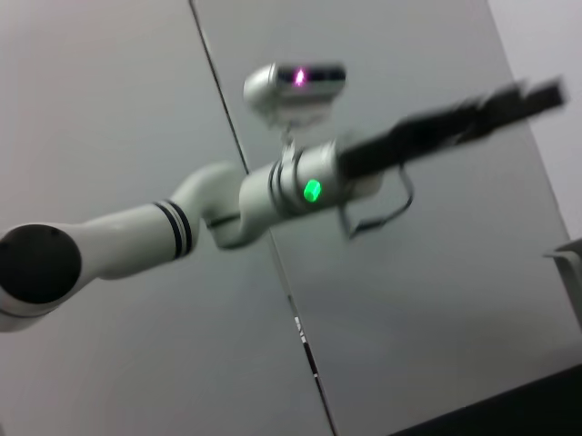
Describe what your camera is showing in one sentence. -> A white robot arm with a camera-like device and a dark, blurry attachment at its end reaches across in front of plain grey panels.
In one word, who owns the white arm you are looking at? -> Unknown
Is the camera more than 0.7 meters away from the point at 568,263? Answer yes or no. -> No
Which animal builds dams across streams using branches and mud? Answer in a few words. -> The beaver.
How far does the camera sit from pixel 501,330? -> 0.710 meters
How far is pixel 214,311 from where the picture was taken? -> 0.667 meters
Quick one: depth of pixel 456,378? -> 0.694 meters
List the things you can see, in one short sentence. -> I can see a white robot arm, a small mounted device, a dark gripper-like attachment, a cable and grey panels.
